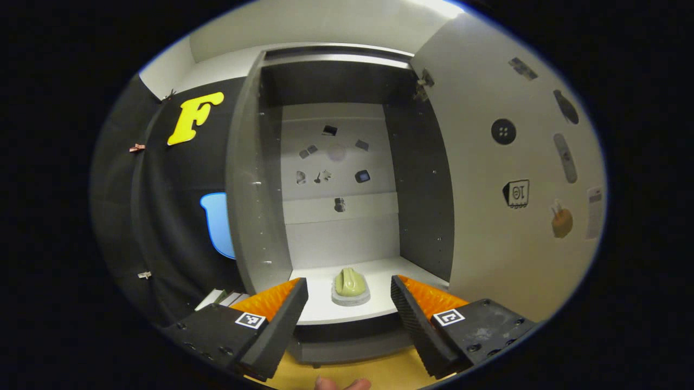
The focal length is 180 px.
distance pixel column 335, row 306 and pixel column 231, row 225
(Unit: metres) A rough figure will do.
It comes to 0.26 metres.
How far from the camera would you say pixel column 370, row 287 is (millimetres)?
Its depth is about 353 millimetres.
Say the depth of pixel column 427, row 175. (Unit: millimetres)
379 millimetres.
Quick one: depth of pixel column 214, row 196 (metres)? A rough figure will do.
Maybe 0.55 metres.
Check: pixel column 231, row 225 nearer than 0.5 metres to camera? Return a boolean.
True
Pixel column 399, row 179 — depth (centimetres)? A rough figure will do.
54 centimetres, roughly.
